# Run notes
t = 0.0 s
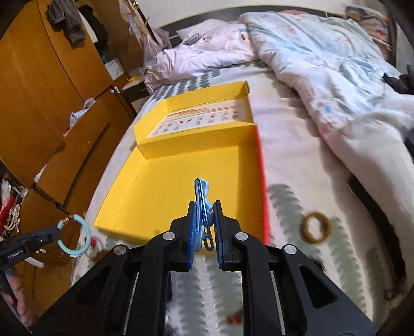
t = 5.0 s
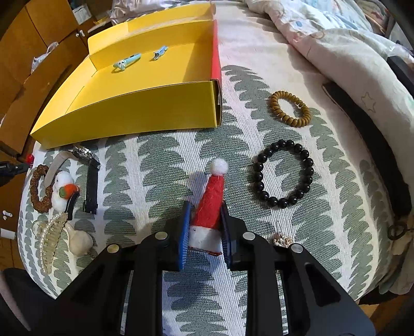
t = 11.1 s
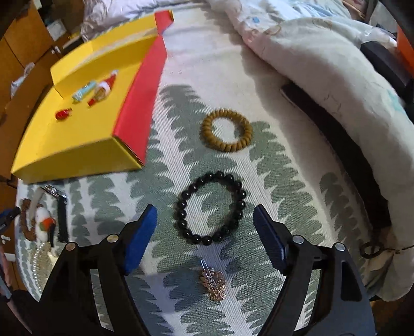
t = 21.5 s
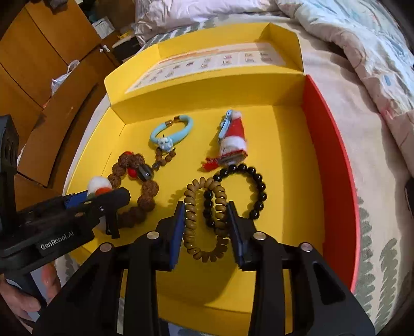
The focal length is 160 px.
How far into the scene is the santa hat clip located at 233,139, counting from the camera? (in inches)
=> 6.0
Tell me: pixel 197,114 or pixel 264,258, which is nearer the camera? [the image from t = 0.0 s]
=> pixel 264,258
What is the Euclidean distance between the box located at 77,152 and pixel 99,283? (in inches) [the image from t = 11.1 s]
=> 6.2
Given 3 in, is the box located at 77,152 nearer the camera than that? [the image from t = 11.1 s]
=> no
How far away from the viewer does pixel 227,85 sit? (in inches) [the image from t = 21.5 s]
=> 7.5
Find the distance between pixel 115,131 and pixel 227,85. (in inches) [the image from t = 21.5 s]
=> 8.5
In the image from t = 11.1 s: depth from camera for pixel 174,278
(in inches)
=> 5.0
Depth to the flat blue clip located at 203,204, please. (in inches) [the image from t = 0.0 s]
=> 4.5
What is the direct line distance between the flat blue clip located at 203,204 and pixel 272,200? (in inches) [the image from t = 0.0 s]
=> 7.2
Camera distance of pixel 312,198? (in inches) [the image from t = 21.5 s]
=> 5.0
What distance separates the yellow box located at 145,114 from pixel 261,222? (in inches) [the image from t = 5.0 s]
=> 5.7
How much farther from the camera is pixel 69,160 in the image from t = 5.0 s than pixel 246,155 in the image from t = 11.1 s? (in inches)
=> 1.2
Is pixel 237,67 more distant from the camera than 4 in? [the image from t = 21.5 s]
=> yes
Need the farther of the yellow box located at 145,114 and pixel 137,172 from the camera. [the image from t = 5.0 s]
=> pixel 137,172
